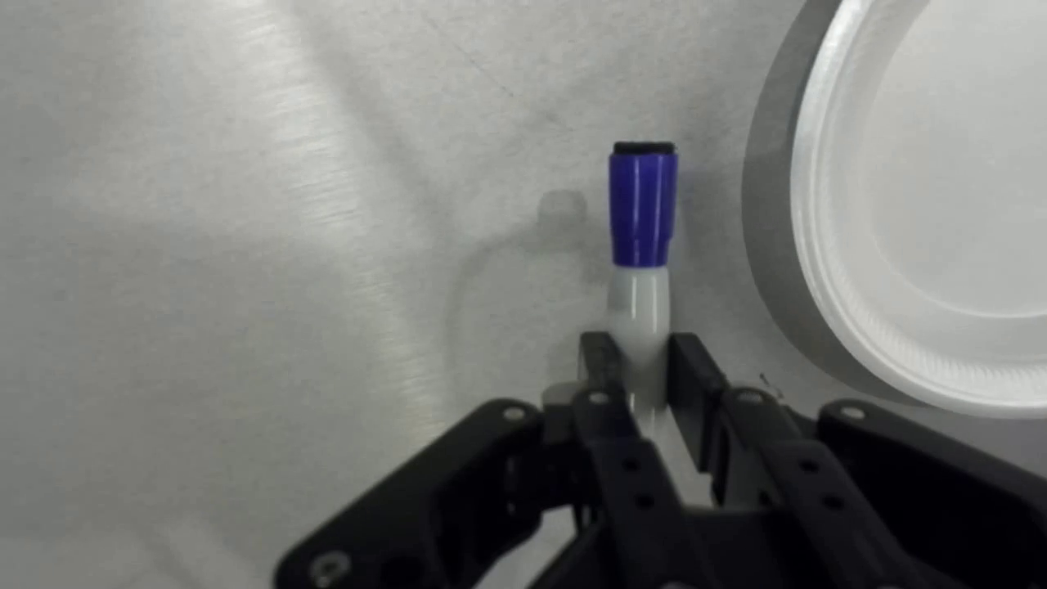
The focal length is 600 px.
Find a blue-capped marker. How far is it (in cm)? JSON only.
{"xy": [641, 168], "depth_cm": 15.7}
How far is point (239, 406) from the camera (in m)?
0.269
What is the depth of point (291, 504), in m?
0.293
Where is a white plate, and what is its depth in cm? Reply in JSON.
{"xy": [921, 146], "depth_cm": 22.6}
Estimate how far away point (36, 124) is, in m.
0.219
